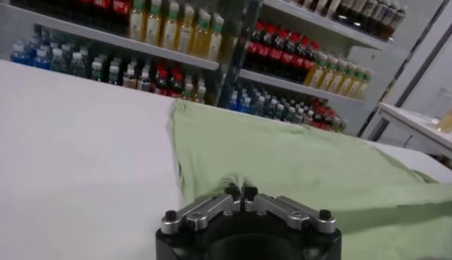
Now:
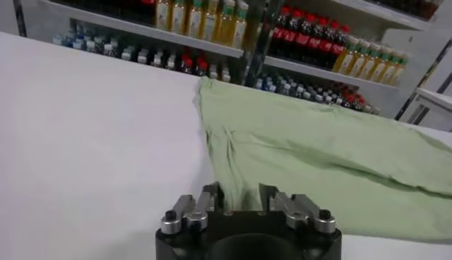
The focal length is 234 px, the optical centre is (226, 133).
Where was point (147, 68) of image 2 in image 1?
[119, 89]
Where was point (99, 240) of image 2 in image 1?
out of view
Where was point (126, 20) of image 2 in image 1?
[97, 29]
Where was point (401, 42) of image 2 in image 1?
[365, 59]
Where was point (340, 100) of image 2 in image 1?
[311, 112]
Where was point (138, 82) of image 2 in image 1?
[108, 106]
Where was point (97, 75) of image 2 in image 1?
[62, 100]
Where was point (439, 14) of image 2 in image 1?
[395, 36]
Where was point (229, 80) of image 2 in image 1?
[205, 93]
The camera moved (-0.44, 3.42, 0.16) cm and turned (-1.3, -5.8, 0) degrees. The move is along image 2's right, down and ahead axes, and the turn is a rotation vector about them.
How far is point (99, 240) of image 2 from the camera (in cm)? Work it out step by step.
Same point in image 1: out of view, so can't triangulate
Depth ≈ 16.7 cm
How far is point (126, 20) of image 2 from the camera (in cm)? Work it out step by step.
Same point in image 1: (97, 29)
Lens distortion: small
Without the rotation = (97, 29) rotated by (1.3, 5.8, 0) degrees = (125, 28)
Parallax in y = 28 - 20 = 8 px, too small to triangulate
Depth ≈ 102.0 cm
